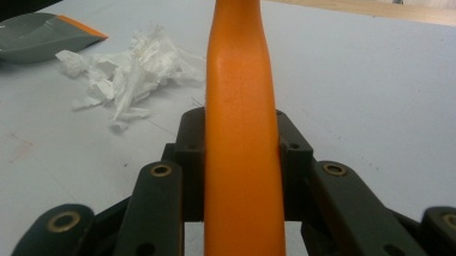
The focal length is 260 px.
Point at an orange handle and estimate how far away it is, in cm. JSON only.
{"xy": [245, 225], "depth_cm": 6.8}
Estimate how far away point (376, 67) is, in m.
0.269
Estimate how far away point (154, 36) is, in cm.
30.1
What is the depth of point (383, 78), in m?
0.255
